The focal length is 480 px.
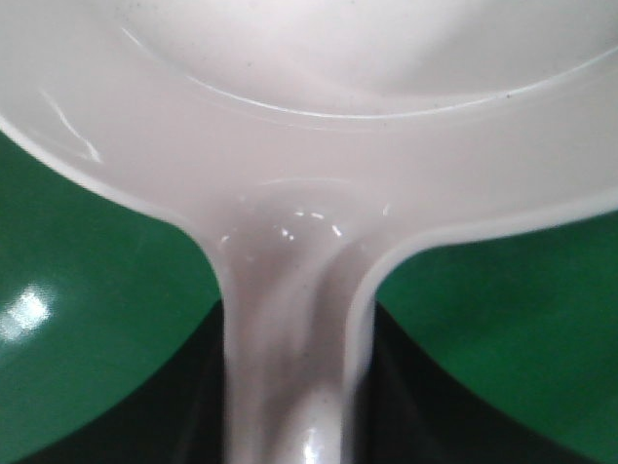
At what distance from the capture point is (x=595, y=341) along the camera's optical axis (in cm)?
17.5

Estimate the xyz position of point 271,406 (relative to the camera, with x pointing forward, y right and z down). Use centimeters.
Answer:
(10.4, -0.8, 3.7)

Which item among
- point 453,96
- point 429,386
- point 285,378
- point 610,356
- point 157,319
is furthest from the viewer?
point 157,319

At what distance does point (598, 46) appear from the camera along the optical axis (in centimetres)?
11.4

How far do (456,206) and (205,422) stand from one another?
79mm

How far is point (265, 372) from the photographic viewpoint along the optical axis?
0.10 m

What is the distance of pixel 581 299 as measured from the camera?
171 mm

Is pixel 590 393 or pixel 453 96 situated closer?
pixel 453 96

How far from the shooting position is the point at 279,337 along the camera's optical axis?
0.11 meters

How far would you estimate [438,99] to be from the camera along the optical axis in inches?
5.14

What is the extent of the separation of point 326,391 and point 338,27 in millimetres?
91

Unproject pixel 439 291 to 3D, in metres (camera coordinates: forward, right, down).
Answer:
(0.189, 0.050, 0.023)

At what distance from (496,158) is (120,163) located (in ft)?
0.31

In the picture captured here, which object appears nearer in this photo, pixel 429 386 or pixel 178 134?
pixel 429 386

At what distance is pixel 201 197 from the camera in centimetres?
12.1

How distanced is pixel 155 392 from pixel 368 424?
1.72 inches

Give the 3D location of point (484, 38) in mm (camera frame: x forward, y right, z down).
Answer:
(117, 43, -47)

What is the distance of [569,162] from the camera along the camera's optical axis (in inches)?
4.52

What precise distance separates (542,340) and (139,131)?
6.18 inches

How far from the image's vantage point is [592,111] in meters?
0.11

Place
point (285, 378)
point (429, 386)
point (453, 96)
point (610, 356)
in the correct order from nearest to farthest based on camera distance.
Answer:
point (429, 386), point (285, 378), point (453, 96), point (610, 356)

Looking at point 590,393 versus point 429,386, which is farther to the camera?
point 590,393

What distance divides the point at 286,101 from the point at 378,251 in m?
0.05
